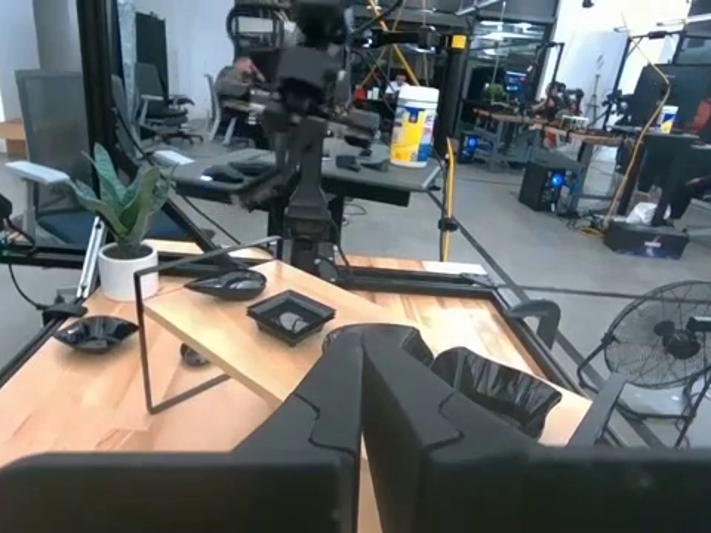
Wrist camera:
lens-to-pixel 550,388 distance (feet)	1.2
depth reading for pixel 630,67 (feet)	15.0
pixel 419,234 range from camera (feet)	12.1
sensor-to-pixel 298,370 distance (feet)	1.3
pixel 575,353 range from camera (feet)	8.0
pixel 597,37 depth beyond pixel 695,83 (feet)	3.0
